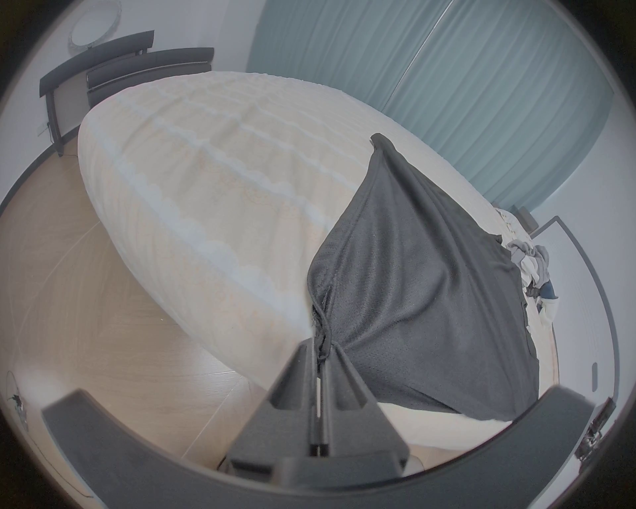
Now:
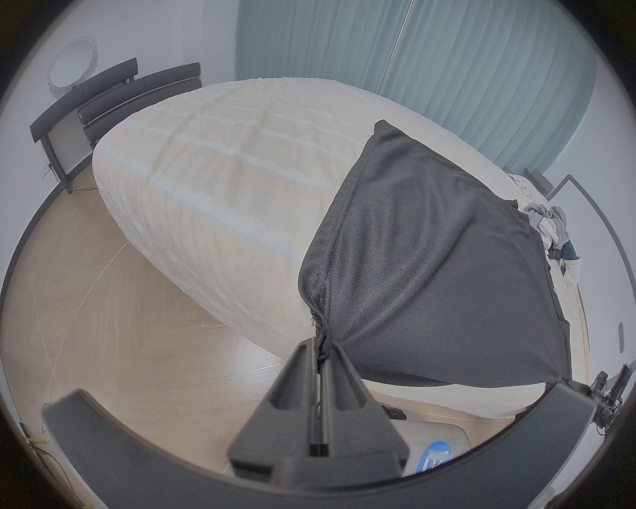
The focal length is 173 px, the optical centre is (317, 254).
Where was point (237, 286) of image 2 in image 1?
[168, 295]
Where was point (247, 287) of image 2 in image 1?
[177, 298]
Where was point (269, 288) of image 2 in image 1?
[198, 303]
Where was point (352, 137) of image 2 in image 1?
[338, 146]
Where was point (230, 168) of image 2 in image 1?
[192, 160]
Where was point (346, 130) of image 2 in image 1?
[334, 138]
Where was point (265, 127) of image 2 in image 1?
[247, 122]
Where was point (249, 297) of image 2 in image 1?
[179, 309]
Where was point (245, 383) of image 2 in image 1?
[199, 386]
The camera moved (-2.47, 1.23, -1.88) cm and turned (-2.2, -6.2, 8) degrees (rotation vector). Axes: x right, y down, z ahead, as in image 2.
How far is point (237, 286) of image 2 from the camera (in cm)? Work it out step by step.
Same point in image 1: (168, 295)
Lens distortion: too large to triangulate
Depth by eye ~ 12.3 cm
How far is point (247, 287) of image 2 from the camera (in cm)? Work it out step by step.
Same point in image 1: (177, 298)
Lens distortion: too large to triangulate
Depth by eye ~ 12.1 cm
